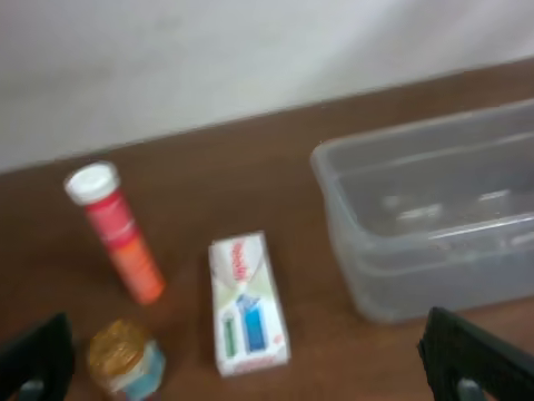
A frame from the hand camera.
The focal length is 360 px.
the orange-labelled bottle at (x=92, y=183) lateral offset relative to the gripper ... left by 4.4in
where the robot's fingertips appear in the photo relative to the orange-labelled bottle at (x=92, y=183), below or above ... below
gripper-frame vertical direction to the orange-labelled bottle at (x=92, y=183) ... down
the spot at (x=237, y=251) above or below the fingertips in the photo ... above
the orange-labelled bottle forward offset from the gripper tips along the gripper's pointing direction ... 6.5in
